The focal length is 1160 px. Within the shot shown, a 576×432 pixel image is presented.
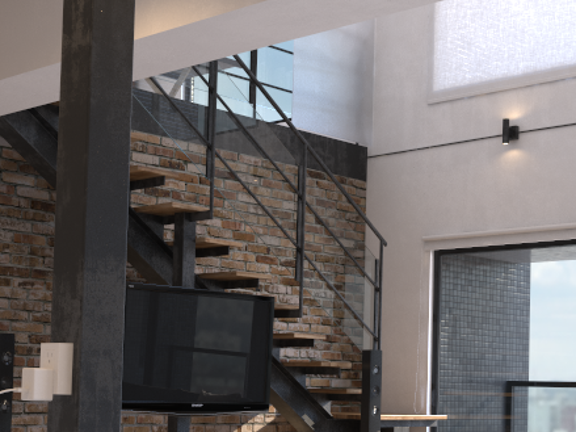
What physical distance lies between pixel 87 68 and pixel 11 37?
305 centimetres

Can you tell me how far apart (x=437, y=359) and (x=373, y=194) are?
152cm

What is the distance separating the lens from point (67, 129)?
229 cm

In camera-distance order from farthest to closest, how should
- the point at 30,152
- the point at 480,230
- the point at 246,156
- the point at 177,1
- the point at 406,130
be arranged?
1. the point at 406,130
2. the point at 480,230
3. the point at 246,156
4. the point at 30,152
5. the point at 177,1

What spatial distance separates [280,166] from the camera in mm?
7739

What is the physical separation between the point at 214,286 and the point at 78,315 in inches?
222

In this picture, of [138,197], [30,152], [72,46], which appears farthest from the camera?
[138,197]

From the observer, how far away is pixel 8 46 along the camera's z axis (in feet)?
17.0

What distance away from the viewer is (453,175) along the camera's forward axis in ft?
29.9

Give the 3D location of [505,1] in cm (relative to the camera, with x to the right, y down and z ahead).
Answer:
(166, -162, 895)

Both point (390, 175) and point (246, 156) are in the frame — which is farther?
point (390, 175)

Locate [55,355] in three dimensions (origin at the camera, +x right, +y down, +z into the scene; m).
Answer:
(-0.43, 0.26, 2.18)

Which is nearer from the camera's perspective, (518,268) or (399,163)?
(518,268)

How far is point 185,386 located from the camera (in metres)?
7.06

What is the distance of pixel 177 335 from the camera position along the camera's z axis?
704cm

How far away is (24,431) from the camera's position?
7.34m

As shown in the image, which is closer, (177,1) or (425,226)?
(177,1)

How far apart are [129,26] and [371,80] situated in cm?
761

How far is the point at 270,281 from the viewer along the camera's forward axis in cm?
891

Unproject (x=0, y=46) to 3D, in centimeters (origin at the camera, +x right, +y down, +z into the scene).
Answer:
(-123, -72, 523)

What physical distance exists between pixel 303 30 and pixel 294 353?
5.02 meters

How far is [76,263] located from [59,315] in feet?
0.36

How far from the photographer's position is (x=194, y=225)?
7399 millimetres
